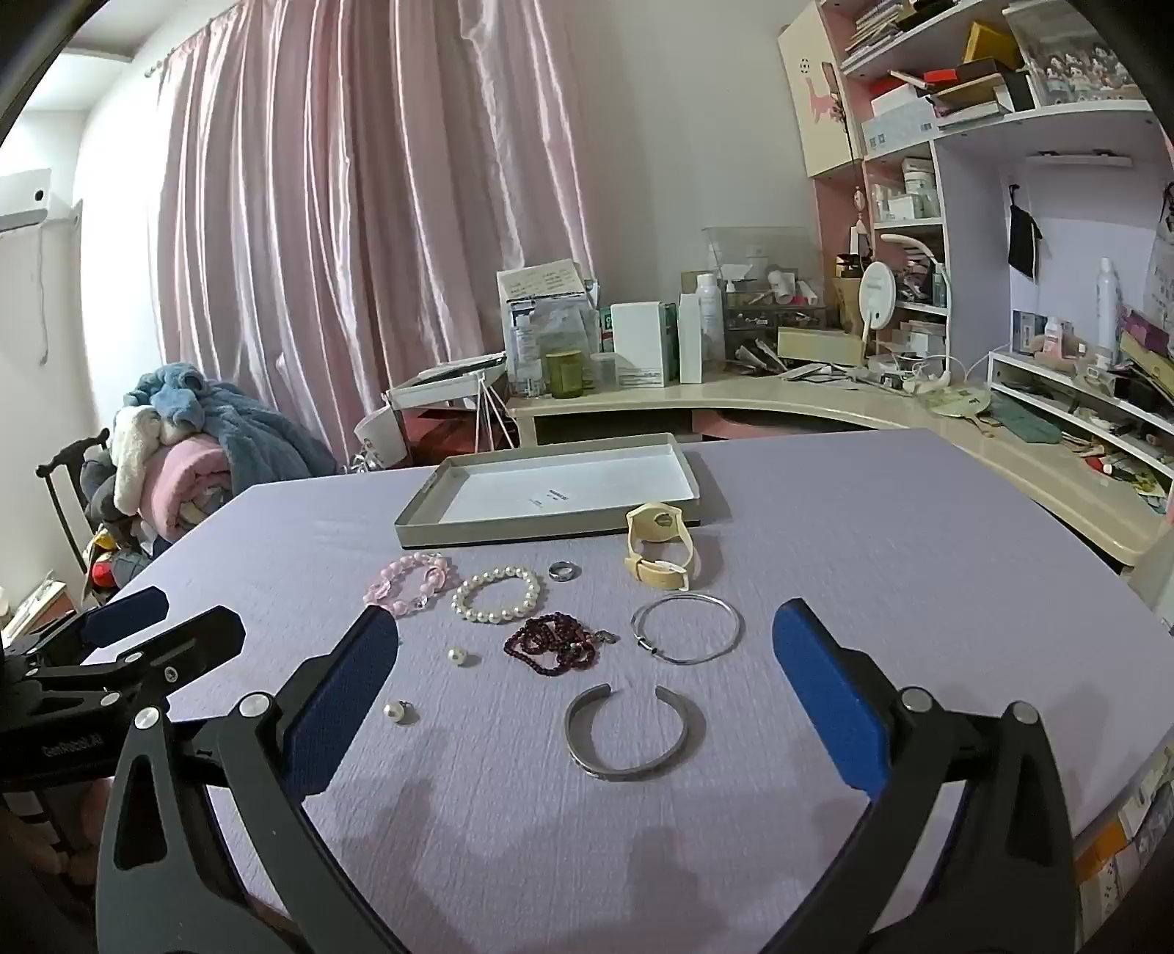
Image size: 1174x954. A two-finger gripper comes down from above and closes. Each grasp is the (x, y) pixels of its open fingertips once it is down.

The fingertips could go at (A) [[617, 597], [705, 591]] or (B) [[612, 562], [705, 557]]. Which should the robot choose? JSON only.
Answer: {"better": "B", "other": "slips"}

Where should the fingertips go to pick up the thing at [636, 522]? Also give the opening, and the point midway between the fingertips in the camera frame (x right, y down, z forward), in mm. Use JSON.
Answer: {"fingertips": [[613, 558], [706, 555]], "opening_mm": 75, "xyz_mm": [59, 64, 354]}

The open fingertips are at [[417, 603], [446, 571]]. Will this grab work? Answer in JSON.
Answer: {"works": false, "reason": "blocked"}

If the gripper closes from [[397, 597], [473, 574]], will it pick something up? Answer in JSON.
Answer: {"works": true}

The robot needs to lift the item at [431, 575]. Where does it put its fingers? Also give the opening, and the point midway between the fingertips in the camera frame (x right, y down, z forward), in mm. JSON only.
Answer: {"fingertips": [[406, 596], [462, 575]], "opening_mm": 52, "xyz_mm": [-128, 92, 361]}

